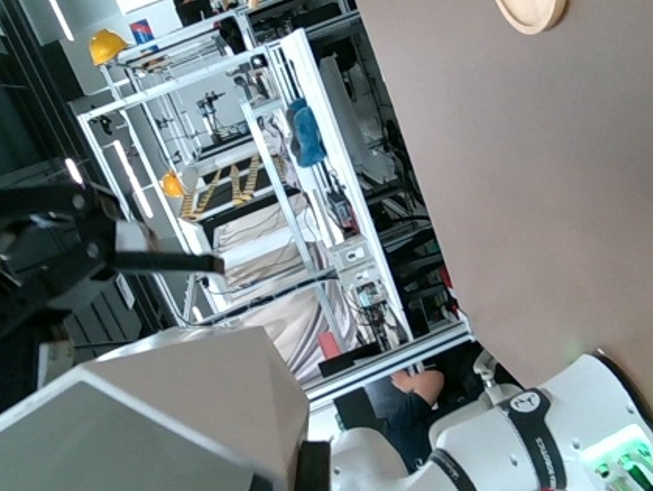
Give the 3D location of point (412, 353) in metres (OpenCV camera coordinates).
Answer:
(0.214, 0.268, 1.497)

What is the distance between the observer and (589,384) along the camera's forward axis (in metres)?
0.753

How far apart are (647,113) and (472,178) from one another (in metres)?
0.510

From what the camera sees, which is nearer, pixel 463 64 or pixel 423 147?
pixel 463 64

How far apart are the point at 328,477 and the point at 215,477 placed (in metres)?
0.063

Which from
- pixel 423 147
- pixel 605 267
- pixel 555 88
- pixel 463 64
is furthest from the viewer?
pixel 423 147

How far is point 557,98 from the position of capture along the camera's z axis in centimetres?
65.0

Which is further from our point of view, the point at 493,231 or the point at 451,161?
the point at 451,161

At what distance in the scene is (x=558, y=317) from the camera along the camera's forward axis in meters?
0.888

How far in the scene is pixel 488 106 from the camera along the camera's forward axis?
836mm

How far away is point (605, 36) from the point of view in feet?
1.733

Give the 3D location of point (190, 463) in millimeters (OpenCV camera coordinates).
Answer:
(-42, 67, 184)

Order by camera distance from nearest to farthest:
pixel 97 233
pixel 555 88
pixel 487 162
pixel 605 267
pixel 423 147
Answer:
pixel 97 233 → pixel 555 88 → pixel 605 267 → pixel 487 162 → pixel 423 147

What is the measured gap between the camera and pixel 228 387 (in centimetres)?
15.6

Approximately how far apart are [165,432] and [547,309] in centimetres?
83.6

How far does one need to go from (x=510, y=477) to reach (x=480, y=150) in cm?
48.1

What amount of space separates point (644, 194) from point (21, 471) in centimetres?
56.7

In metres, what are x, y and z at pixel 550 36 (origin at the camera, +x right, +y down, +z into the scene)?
(0.230, -0.214, 0.613)

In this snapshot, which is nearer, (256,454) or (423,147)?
(256,454)

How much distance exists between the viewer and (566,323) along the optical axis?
2.854ft

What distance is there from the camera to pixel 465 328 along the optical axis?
148.4cm

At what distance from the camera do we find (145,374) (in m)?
0.154

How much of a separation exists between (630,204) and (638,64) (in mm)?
151
